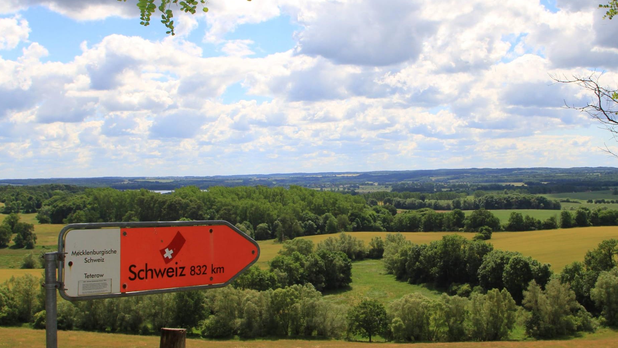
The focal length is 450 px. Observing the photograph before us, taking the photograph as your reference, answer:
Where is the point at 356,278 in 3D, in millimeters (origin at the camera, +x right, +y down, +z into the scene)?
(7373, 16153, 69776)

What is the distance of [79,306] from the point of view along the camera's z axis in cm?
4215

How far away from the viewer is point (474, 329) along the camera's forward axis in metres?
42.8

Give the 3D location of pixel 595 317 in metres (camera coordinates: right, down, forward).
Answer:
(29.69, 14.89, 46.67)

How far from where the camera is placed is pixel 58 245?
387 cm

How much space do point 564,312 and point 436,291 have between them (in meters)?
20.7

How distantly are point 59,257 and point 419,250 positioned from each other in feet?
229

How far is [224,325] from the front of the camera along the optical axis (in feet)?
145

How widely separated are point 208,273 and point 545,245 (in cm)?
7587

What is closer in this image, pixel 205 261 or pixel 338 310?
pixel 205 261

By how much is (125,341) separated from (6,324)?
15295mm

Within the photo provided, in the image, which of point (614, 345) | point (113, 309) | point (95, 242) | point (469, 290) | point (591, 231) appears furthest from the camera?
point (591, 231)

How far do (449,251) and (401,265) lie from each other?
342 inches

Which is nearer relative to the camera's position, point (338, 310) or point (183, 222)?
point (183, 222)

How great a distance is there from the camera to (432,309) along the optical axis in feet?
141

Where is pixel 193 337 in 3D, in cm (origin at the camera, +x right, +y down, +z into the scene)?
(-1113, 1578, 4359)

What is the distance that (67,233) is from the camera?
12.9 ft

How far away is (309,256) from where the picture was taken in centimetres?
6680

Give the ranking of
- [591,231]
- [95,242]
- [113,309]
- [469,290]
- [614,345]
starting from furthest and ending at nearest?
[591,231]
[469,290]
[113,309]
[614,345]
[95,242]

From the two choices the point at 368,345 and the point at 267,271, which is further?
the point at 267,271

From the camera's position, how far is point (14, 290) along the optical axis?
43.8 meters

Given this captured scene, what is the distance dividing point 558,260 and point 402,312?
2902 centimetres

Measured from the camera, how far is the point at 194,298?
149ft
